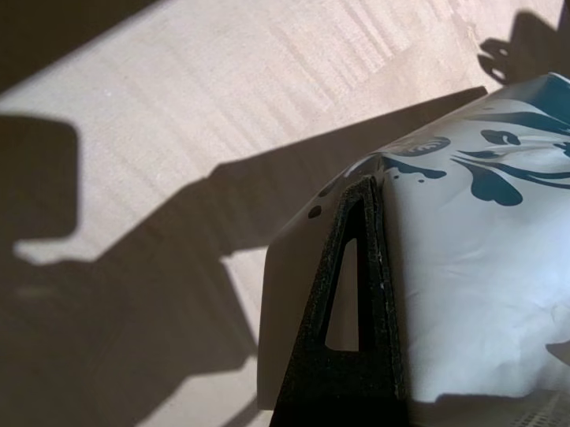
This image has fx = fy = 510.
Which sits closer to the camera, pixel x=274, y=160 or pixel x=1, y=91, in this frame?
pixel x=1, y=91
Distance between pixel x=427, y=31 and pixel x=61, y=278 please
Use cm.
22.2 centimeters
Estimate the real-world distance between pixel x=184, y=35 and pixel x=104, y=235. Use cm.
9.2 centimeters
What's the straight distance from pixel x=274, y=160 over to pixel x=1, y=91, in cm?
11.3 centimeters
